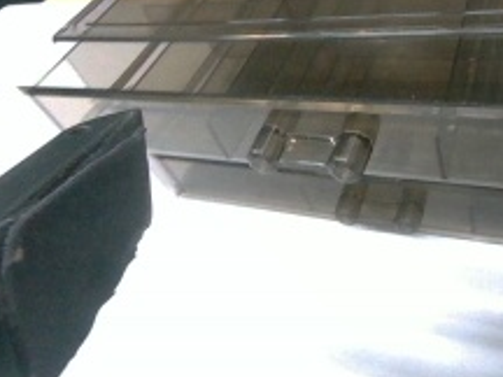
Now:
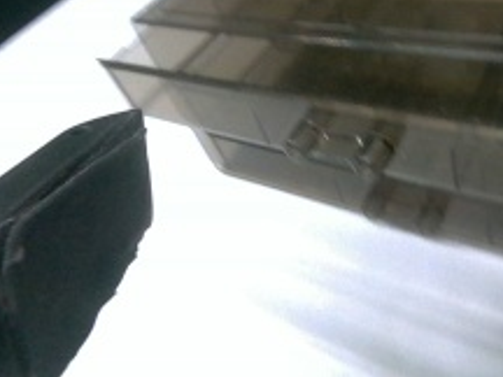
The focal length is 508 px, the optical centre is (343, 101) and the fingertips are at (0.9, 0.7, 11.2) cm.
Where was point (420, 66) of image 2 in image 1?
[379, 57]
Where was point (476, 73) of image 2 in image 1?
[444, 54]
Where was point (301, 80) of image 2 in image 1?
[255, 83]
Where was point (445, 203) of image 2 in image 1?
[423, 197]
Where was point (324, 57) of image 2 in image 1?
[275, 58]
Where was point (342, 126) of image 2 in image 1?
[310, 127]
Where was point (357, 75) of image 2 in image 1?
[313, 73]
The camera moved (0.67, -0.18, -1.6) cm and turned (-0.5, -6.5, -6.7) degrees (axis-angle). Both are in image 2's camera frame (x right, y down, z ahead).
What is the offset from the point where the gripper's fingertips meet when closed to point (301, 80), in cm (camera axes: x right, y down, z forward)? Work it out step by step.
Same point in image 1: (255, 83)
Lens distortion: small
With the camera's turn undone = (255, 83) rotated by (0.5, 6.5, 6.7) degrees = (316, 72)
Parallax in x = 316 - 301 = 15 px
Pixels from centre = 316 - 343 = -27 px
Depth = (focal length × move right - pixels from centre × move ahead) / parallax = (508 × 0.67 - (-27) × (-1.6)) / 15 = (340.36 - 43.2) / 15 = 297.16 / 15 = 19.8 cm
Right of the camera = (x - centre x) × depth / focal length = (301 - 343) × 19.8 / 508 = -1.6 cm
Down from the camera = (y - centre y) × depth / focal length = (80 - 101) × 19.8 / 508 = -0.8 cm
Offset = (right, down, depth) - fingertips = (-1.6, -0.8, 19.8) - (0.9, 0.7, 11.2) = (-2.5, -1.5, 8.6) cm
Between the fingers? no
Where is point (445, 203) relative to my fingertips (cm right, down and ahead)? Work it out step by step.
Same point in image 1: (423, 197)
Lens distortion: small
With the camera's turn undone = (423, 197) rotated by (0.5, 6.5, 6.7) degrees = (471, 207)
Parallax in x = 471 - 445 = 26 px
Pixels from centre = 471 - 343 = 128 px
Depth = (focal length × move right - pixels from centre × move ahead) / parallax = (508 × 0.67 - 128 × (-1.6)) / 26 = (340.36 - (-204.8)) / 26 = 545.16 / 26 = 21.0 cm
Right of the camera = (x - centre x) × depth / focal length = (445 - 343) × 21.0 / 508 = 4.2 cm
Down from the camera = (y - centre y) × depth / focal length = (203 - 101) × 21.0 / 508 = 4.2 cm
Offset = (right, down, depth) - fingertips = (4.2, 4.2, 21.0) - (0.9, 0.7, 11.2) = (3.3, 3.5, 9.8) cm
Between the fingers? no
